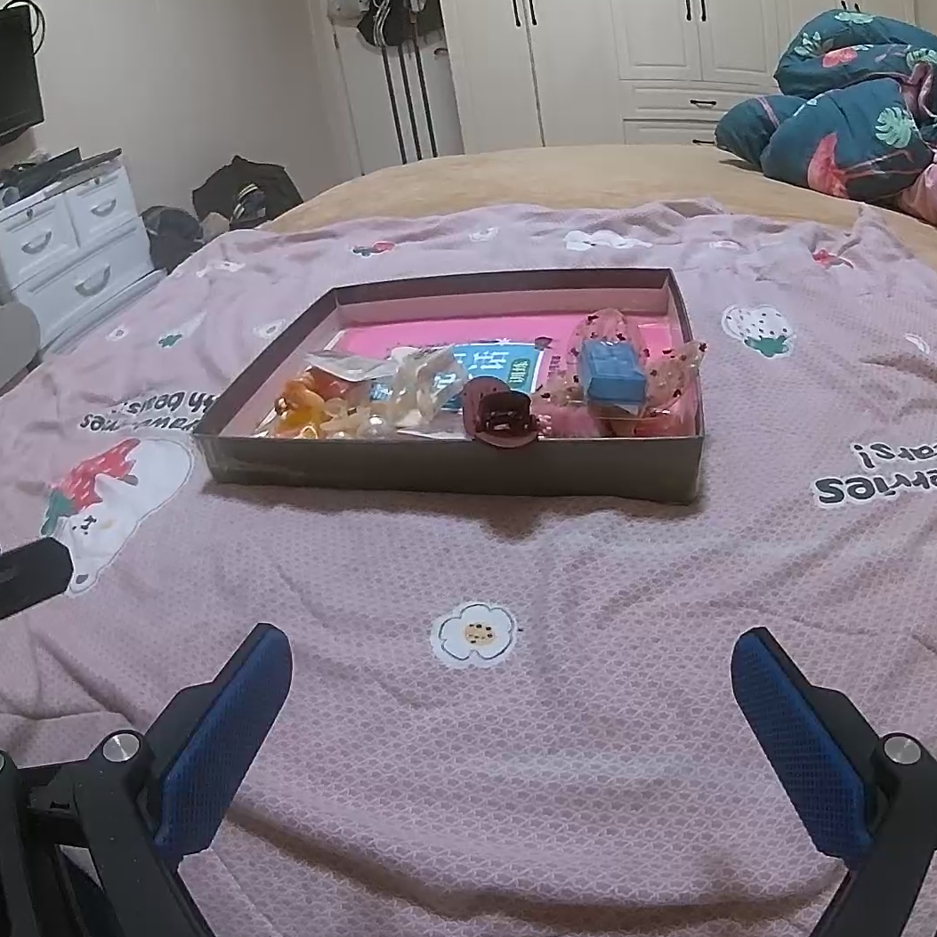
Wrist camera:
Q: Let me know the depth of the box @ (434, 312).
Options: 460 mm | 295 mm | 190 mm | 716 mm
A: 460 mm
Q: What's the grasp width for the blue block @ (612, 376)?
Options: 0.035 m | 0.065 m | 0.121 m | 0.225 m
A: 0.035 m
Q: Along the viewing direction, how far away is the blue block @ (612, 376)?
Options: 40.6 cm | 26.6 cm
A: 26.6 cm
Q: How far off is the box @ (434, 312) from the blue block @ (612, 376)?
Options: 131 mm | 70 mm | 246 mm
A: 246 mm
